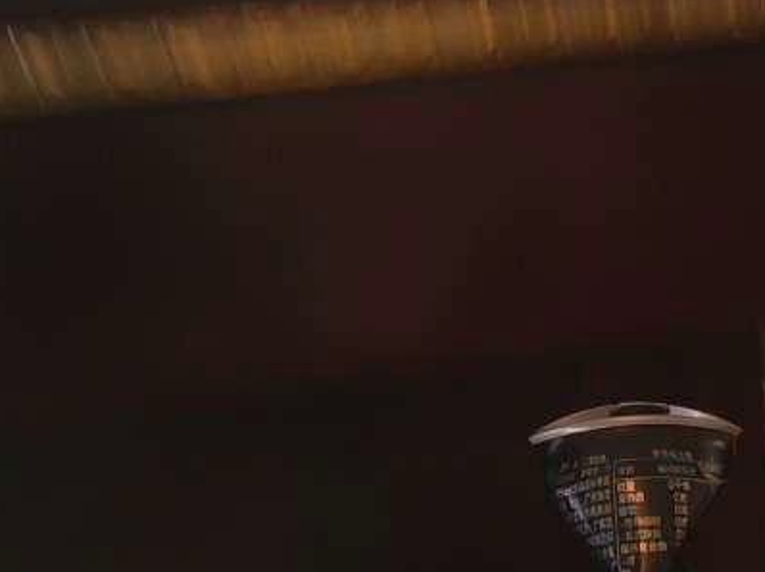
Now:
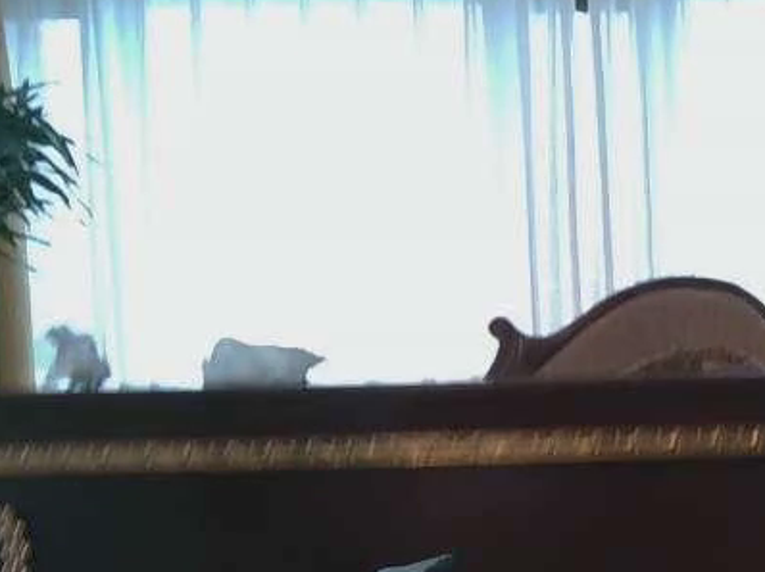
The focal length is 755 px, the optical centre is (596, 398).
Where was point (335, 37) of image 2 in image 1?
out of view
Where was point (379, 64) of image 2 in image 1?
out of view
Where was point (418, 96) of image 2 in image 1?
out of view
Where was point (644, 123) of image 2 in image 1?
out of view
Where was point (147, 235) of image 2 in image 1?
out of view
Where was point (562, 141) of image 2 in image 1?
out of view
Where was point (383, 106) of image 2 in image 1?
out of view
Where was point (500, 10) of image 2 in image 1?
out of view
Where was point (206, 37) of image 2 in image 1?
out of view
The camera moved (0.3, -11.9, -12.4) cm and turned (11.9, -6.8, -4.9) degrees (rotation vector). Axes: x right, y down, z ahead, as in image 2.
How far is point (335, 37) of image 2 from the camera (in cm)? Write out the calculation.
In image 1: out of view, so can't triangulate
Depth ≈ 240.6 cm
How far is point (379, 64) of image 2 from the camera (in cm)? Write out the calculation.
In image 1: out of view, so can't triangulate
Depth ≈ 241.3 cm
